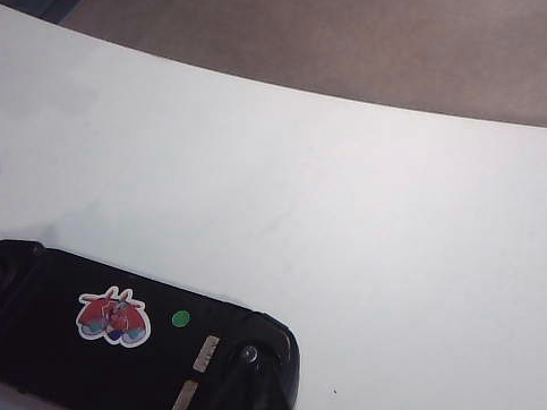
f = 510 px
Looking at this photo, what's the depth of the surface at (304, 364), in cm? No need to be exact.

approx. 31 cm

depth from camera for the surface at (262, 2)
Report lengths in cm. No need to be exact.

approx. 168 cm

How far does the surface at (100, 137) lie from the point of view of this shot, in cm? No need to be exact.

approx. 42 cm

